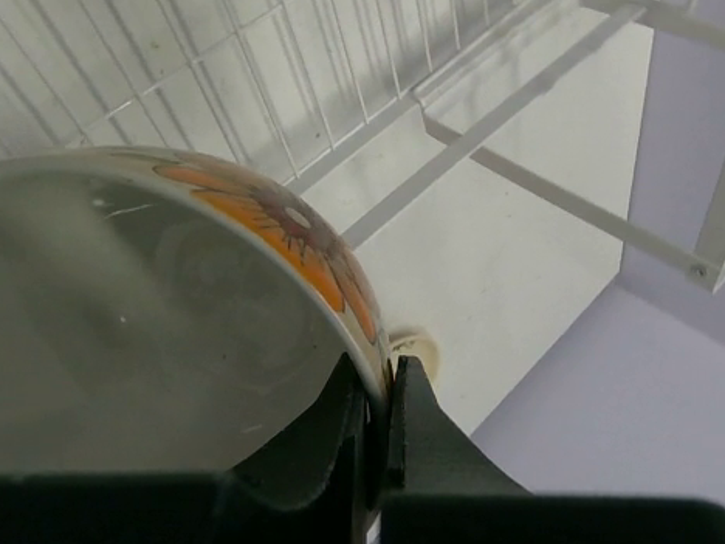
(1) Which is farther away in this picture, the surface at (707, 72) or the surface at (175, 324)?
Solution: The surface at (707, 72).
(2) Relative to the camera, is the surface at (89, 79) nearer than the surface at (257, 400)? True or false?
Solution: False.
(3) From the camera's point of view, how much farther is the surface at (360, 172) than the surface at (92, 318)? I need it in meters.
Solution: 0.267 meters.
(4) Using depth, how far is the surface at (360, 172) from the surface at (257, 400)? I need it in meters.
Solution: 0.278 meters.
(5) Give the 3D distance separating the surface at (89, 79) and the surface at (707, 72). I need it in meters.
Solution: 0.609 meters.
